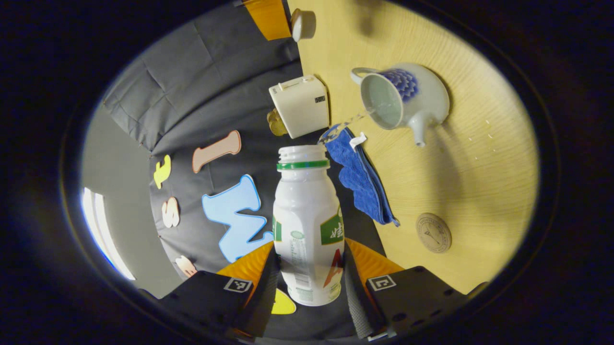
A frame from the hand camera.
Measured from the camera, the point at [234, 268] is 0.082 m away.
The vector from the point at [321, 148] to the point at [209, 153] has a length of 0.708 m.
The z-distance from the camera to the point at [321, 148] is 0.102 m.
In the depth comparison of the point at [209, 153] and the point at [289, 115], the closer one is the point at [289, 115].
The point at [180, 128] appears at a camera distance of 0.635 m.
